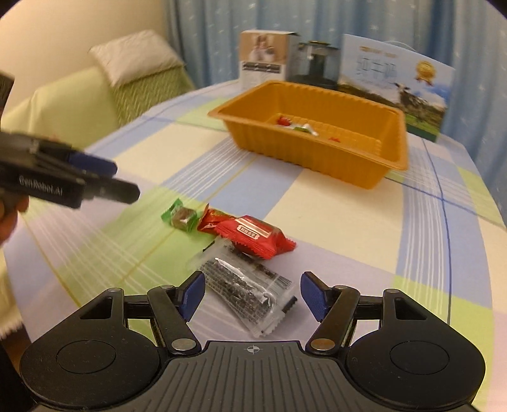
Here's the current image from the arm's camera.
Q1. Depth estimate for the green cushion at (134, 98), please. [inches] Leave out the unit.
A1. 39.9

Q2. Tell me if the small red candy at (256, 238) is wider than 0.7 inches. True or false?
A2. True

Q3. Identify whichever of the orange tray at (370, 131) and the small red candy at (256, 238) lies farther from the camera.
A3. orange tray

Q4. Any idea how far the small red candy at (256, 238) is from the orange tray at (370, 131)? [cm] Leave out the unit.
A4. 34.3

